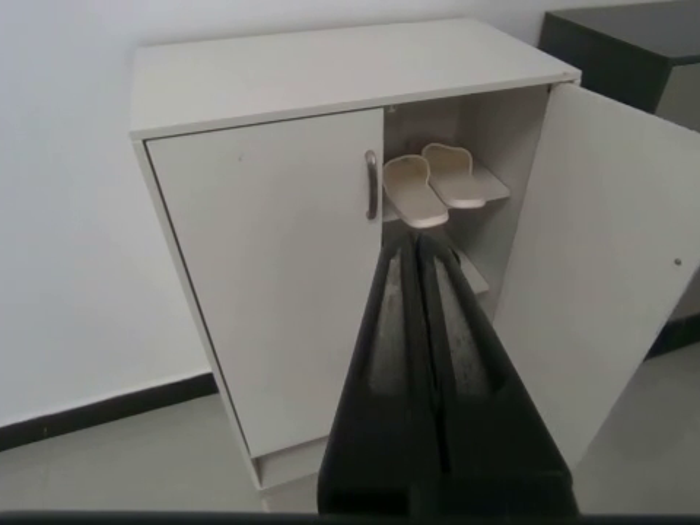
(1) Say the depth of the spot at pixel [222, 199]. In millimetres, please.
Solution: Approx. 561 mm.
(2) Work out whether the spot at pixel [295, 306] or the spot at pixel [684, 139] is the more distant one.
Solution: The spot at pixel [295, 306].
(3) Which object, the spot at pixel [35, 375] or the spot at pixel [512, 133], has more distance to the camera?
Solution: The spot at pixel [35, 375].
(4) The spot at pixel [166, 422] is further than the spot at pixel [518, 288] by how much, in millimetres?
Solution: Approx. 294 mm.
